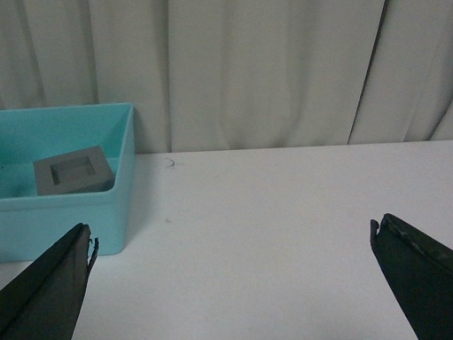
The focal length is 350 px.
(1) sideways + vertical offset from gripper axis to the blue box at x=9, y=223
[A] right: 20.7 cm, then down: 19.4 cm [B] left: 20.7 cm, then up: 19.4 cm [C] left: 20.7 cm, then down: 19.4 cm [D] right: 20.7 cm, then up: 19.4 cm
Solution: [C] left: 20.7 cm, then down: 19.4 cm
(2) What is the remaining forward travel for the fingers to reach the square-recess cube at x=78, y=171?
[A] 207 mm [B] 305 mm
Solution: [B] 305 mm
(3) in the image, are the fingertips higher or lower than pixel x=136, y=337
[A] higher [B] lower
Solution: [A] higher
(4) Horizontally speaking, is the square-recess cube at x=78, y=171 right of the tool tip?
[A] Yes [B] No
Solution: [B] No
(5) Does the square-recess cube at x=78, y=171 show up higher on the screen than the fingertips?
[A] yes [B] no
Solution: [A] yes
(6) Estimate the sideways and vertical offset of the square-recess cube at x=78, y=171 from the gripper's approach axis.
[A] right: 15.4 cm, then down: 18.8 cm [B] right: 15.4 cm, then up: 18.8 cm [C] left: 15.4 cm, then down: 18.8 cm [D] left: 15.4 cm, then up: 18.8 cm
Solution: [C] left: 15.4 cm, then down: 18.8 cm
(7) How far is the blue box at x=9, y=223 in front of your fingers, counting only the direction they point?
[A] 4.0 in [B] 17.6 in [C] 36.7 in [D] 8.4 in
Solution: [D] 8.4 in
